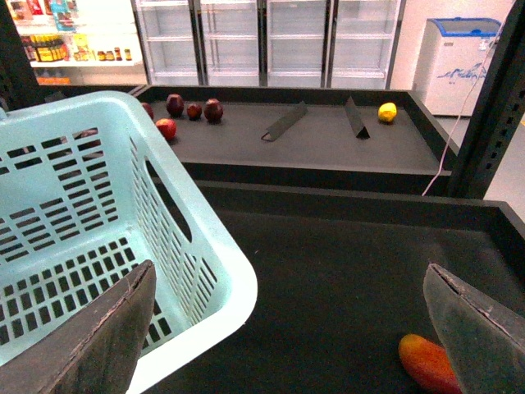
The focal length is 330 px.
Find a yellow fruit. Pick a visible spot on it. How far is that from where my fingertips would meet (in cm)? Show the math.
Where the fingertips would meet: at (288, 274), depth ~ 10.0 cm
Yellow fruit: at (387, 112), depth ~ 126.9 cm
Forward = object depth - fingertip depth = 126.9 - 10.0 = 116.9 cm
Right of the fingertips ~ 48.0 cm
Down from the fingertips ~ -36.9 cm
Distance = sqrt(forward**2 + right**2 + down**2) = sqrt(116.9**2 + 48.0**2 + (-36.9)**2) = 131.6 cm
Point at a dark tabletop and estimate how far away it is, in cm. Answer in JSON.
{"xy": [329, 263], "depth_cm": 68.2}
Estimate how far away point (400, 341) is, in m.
0.515
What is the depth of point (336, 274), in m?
0.656
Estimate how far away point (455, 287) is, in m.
0.086
